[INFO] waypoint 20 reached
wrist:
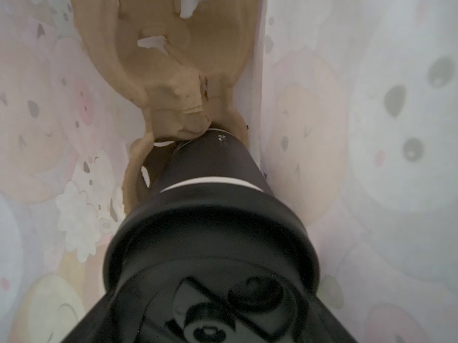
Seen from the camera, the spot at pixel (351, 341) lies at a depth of 7 cm.
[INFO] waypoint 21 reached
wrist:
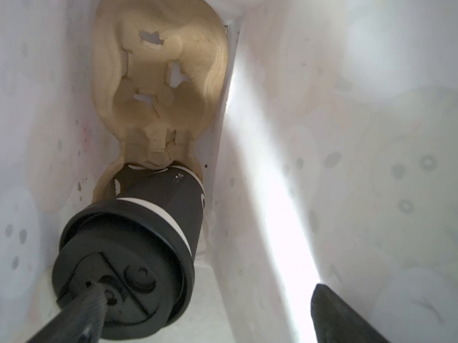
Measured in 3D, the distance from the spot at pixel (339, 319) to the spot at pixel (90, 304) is 9 cm.
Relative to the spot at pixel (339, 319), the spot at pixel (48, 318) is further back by 6 cm.
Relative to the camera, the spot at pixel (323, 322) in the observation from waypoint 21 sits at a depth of 9 cm.
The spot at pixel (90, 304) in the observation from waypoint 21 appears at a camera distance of 9 cm.
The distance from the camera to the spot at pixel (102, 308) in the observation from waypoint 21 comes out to 9 cm.
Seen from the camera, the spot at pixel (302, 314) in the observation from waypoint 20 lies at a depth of 8 cm.
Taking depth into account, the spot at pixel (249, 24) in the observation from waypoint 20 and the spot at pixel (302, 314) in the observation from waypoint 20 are 14 cm apart.
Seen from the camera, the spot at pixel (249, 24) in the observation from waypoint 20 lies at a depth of 14 cm.
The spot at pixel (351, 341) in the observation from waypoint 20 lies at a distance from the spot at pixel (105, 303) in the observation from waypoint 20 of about 8 cm.
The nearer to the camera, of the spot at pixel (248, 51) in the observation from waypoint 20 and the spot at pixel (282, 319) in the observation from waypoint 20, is the spot at pixel (282, 319) in the observation from waypoint 20.
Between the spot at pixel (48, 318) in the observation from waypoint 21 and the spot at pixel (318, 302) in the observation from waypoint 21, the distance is 17 cm.
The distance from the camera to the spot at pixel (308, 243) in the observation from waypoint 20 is 8 cm.
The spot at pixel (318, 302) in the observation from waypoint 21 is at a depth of 9 cm.
